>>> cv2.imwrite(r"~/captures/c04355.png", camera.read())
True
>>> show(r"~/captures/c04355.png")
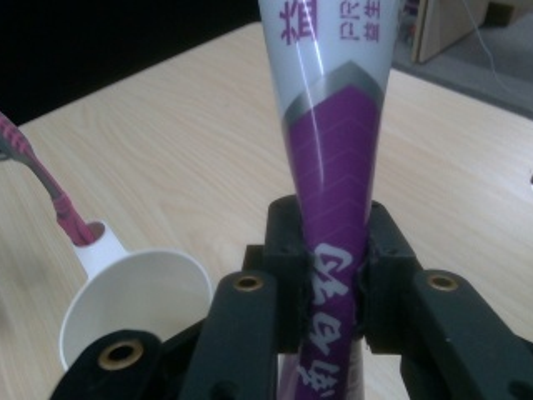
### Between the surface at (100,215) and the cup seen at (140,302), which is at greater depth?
surface at (100,215)

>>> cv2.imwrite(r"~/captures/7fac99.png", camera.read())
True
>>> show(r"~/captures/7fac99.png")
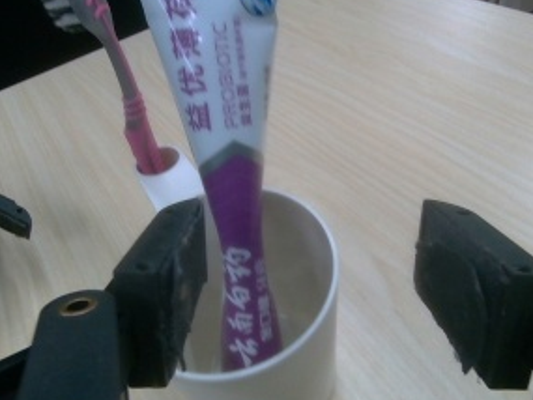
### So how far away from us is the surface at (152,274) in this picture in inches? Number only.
2.7

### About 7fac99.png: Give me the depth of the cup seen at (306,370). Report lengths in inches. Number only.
5.4

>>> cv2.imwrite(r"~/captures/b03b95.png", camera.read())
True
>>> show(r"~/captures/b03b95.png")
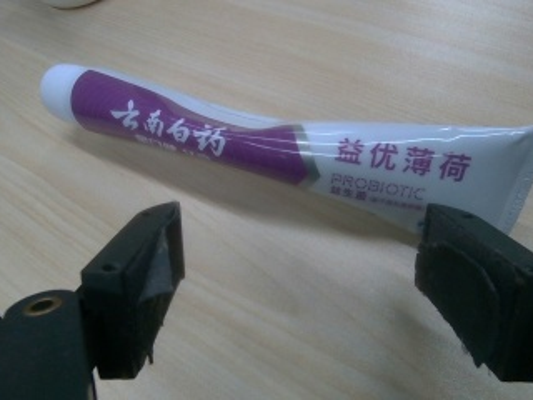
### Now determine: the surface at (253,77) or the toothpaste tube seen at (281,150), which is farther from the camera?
surface at (253,77)

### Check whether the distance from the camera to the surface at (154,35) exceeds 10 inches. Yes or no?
no

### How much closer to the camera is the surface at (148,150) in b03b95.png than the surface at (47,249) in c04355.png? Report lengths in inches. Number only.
7.1

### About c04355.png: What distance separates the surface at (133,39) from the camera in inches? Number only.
26.1

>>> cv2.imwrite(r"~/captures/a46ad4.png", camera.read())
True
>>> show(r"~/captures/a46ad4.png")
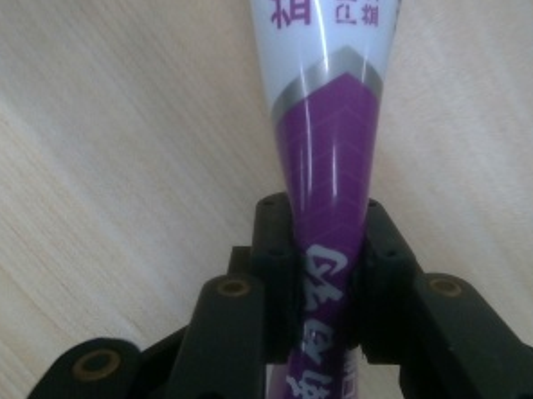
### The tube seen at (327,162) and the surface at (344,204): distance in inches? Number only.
0.3

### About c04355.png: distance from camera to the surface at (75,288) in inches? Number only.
12.4

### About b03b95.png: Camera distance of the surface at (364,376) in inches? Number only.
4.5

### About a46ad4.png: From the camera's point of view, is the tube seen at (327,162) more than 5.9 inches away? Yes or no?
no

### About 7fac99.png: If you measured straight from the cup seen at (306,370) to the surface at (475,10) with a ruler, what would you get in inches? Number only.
17.9

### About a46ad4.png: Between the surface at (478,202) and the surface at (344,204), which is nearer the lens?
surface at (344,204)

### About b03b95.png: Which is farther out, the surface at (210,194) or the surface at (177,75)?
surface at (177,75)

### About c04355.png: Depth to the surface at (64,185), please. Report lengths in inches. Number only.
16.2

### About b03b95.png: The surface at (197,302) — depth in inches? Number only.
5.3

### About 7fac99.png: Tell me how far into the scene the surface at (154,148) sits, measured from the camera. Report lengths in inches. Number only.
7.3

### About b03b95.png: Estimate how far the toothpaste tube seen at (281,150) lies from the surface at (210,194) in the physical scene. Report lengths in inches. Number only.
1.8

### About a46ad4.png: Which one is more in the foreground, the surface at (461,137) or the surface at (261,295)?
surface at (261,295)

